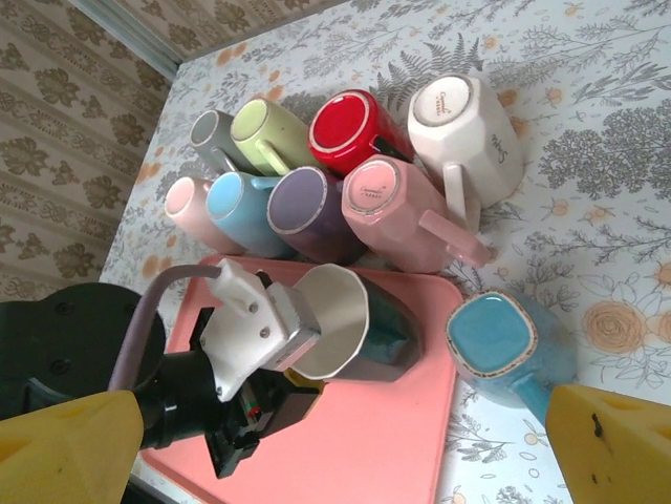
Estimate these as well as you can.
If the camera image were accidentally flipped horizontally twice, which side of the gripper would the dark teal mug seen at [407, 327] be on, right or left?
Right

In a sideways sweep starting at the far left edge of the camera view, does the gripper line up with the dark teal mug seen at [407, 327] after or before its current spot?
After

